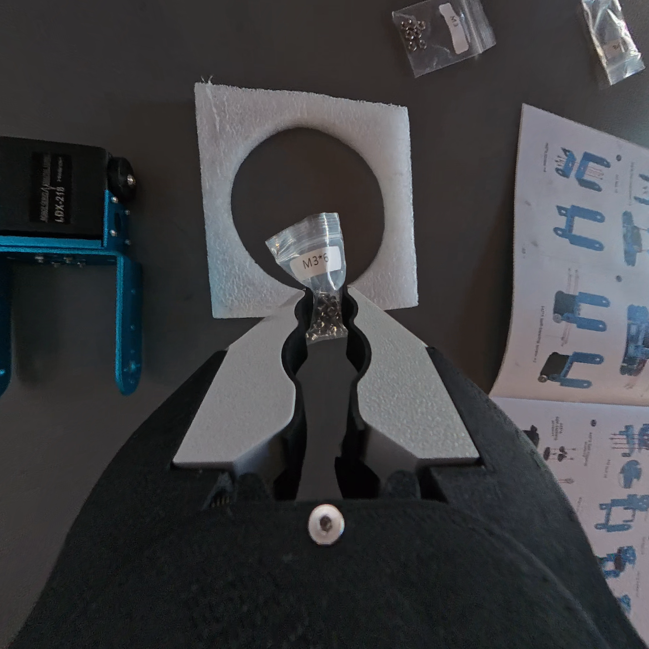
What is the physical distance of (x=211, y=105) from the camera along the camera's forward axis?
0.487 feet

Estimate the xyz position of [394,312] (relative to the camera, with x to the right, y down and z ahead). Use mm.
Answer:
(45, -8, 188)

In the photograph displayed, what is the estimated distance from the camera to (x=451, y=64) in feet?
0.62

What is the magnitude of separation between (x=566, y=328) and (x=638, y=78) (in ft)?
0.70

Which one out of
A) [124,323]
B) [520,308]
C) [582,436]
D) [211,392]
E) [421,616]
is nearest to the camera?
[421,616]

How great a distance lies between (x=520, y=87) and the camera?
0.20 m

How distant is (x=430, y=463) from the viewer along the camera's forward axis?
64 mm

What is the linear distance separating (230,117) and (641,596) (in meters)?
0.47

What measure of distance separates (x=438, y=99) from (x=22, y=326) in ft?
0.87

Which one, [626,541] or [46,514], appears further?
[626,541]

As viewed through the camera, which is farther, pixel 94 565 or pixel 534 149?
pixel 534 149

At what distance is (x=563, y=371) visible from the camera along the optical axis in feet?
0.68

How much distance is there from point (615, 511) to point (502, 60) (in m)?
0.35

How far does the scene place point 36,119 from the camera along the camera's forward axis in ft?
0.46

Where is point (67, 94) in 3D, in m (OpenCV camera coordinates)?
(-0.123, -0.111, 0.144)

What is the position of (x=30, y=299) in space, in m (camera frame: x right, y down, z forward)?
(-0.138, -0.012, 0.144)

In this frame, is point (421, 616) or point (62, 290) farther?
point (62, 290)

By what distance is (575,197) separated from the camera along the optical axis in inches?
8.37

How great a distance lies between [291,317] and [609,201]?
27.1cm

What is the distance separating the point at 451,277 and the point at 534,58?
169 millimetres

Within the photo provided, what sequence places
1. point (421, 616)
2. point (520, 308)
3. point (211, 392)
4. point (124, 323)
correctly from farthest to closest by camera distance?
point (520, 308) > point (124, 323) > point (211, 392) > point (421, 616)

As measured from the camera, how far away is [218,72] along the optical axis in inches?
6.22

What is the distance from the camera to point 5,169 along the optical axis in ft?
0.41
